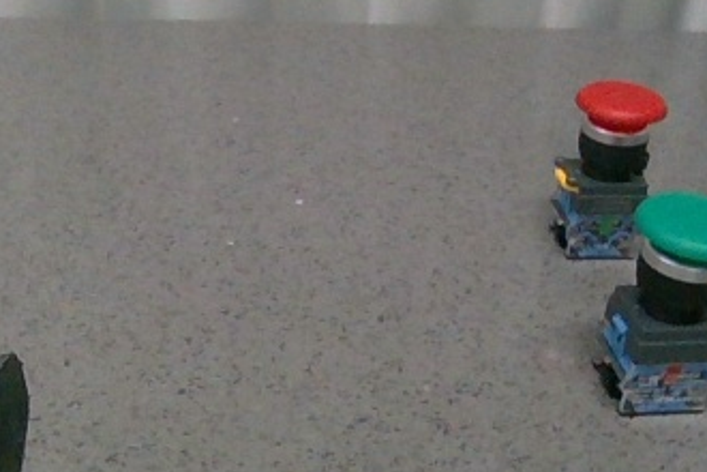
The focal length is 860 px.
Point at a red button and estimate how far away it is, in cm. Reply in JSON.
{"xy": [618, 106], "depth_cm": 36.1}
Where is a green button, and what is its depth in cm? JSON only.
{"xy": [688, 226], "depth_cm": 27.7}
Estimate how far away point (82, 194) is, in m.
0.443
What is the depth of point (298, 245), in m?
0.402
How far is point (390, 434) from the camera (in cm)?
29.7
